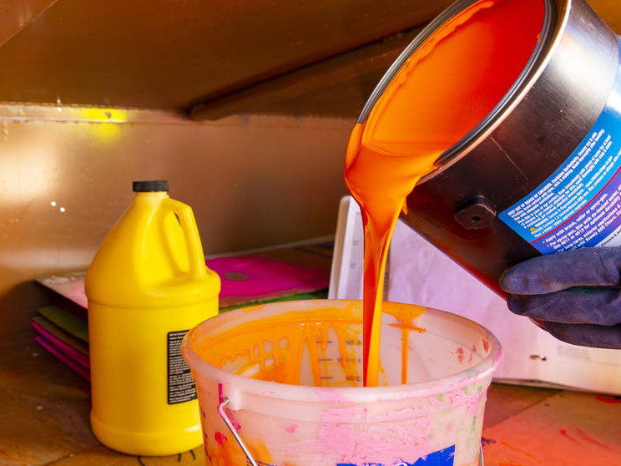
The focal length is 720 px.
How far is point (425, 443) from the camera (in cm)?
47.2
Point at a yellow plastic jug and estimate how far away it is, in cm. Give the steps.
Pixel: (147, 325)
Opposite edges: (139, 453), (155, 181)
Apparent span = sqrt((155 - 139)^2 + (453 - 181)^2) = 272 px
Real span: about 28.2 cm
Depth = focal length * real span / apparent span = 720 * 28.2 / 272 = 74.6 cm
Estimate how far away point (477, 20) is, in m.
0.532
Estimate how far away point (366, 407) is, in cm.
45.1
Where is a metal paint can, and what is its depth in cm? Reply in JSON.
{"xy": [557, 144], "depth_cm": 43.3}
